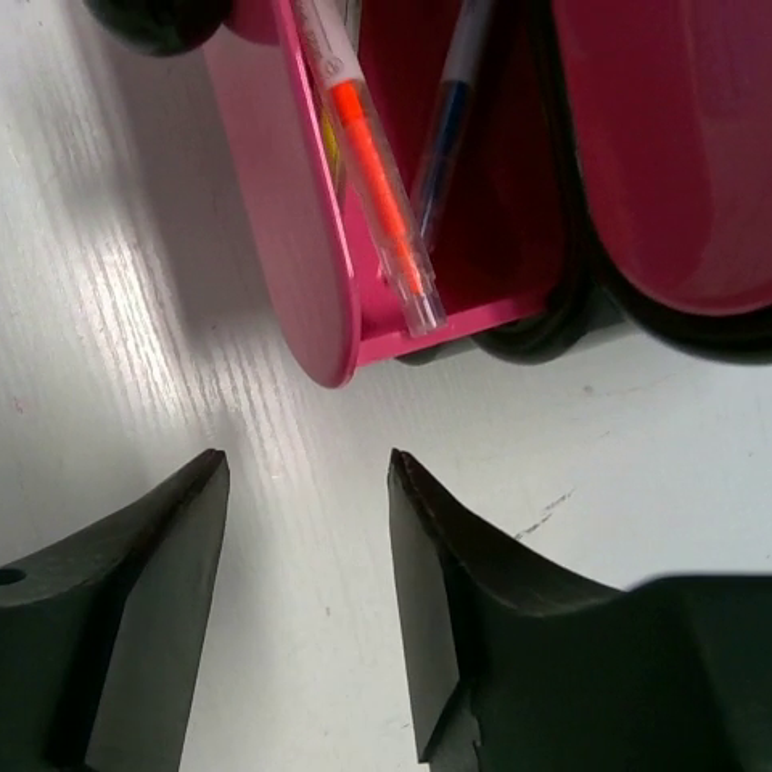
the black knob lateral side: Left
